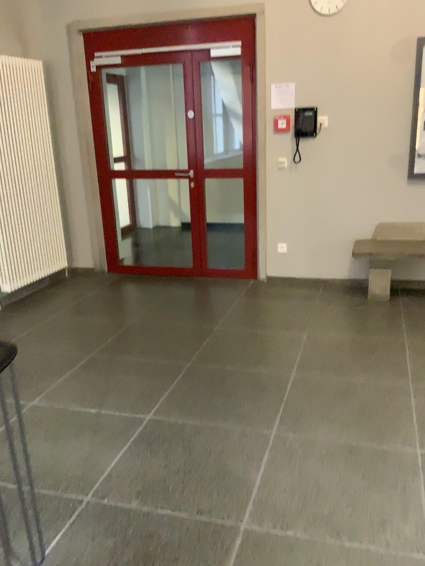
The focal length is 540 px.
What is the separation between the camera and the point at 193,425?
281cm

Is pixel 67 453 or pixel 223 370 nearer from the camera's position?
pixel 67 453

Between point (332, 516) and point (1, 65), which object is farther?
point (1, 65)

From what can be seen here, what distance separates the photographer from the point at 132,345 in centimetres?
391

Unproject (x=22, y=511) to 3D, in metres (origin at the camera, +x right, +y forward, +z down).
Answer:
(-0.69, 1.95, 0.83)

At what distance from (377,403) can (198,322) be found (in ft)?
5.68

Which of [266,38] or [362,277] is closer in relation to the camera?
[266,38]

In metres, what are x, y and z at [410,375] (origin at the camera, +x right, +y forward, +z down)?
(1.21, 3.27, 0.57)

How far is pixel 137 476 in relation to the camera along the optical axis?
7.93 feet

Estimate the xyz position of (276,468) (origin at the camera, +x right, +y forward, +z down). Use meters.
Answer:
(0.29, 2.43, 0.85)

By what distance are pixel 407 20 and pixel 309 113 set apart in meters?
1.03

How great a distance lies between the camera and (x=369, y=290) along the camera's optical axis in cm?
456

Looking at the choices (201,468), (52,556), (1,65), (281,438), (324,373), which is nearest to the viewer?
(52,556)

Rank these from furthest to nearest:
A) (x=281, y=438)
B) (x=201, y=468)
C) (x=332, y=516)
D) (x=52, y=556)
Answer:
(x=281, y=438)
(x=201, y=468)
(x=332, y=516)
(x=52, y=556)

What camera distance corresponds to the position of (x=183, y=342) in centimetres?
392

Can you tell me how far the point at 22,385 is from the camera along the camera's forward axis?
3300 millimetres

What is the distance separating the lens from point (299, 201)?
4981 millimetres

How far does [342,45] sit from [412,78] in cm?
65

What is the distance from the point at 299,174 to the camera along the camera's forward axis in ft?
16.1

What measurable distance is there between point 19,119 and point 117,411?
314cm

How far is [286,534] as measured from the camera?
2.04 meters

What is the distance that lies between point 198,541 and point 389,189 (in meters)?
3.63

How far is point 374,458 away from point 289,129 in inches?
125
